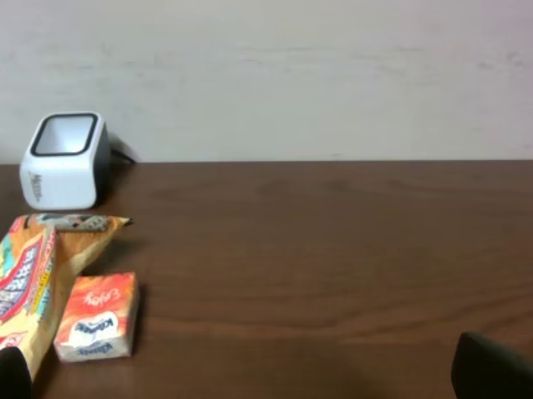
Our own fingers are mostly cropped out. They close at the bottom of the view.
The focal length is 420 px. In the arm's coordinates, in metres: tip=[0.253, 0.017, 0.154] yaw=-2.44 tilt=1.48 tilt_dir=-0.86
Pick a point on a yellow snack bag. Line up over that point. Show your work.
Yellow snack bag: at (0, 312)
Going straight down, the gripper lands: below the image
Offset right in the image ≈ -0.175 m
Offset up in the image ≈ 0.163 m
Image right, in the arm's axes = (cos(yaw), sin(yaw)) = (cos(-2.44), sin(-2.44)) = (-0.764, -0.645)
Image up, in the arm's axes = (-sin(yaw), cos(yaw)) = (0.645, -0.764)
Move = offset right × image right + offset up × image up = -0.175 × (-0.764, -0.645) + 0.163 × (0.645, -0.764) = (0.239, -0.012) m
Target = tip + move = (0.253, 0.017) + (0.239, -0.012) = (0.492, 0.005) m
Distance to move = √(0.239² + (-0.012)²) = 0.239 m
Lined up before the move (within 0.02 m)? 0.239 ≥ 0.02, so no
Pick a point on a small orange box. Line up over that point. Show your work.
Small orange box: at (95, 336)
Going straight down, the gripper lands: below the image
Offset right in the image ≈ -0.101 m
Offset up in the image ≈ 0.147 m
Image right, in the arm's axes = (cos(yaw), sin(yaw)) = (cos(-2.44), sin(-2.44)) = (-0.764, -0.645)
Image up, in the arm's axes = (-sin(yaw), cos(yaw)) = (0.645, -0.764)
Move = offset right × image right + offset up × image up = -0.101 × (-0.764, -0.645) + 0.147 × (0.645, -0.764) = (0.172, -0.047) m
Target = tip + move = (0.253, 0.017) + (0.172, -0.047) = (0.425, -0.030) m
Distance to move = √(0.172² + (-0.047)²) = 0.178 m
Lined up before the move (within 0.02 m)? 0.178 ≥ 0.02, so no
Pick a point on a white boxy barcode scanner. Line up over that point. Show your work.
White boxy barcode scanner: at (63, 166)
Going straight down, the gripper lands: below the image
Offset right in the image ≈ -0.200 m
Offset up in the image ≈ 0.378 m
Image right, in the arm's axes = (cos(yaw), sin(yaw)) = (cos(-2.44), sin(-2.44)) = (-0.764, -0.645)
Image up, in the arm's axes = (-sin(yaw), cos(yaw)) = (0.645, -0.764)
Move = offset right × image right + offset up × image up = -0.200 × (-0.764, -0.645) + 0.378 × (0.645, -0.764) = (0.397, -0.160) m
Target = tip + move = (0.253, 0.017) + (0.397, -0.160) = (0.650, -0.143) m
Distance to move = √(0.397² + (-0.160)²) = 0.428 m
Lined up before the move (within 0.02 m)? 0.428 ≥ 0.02, so no
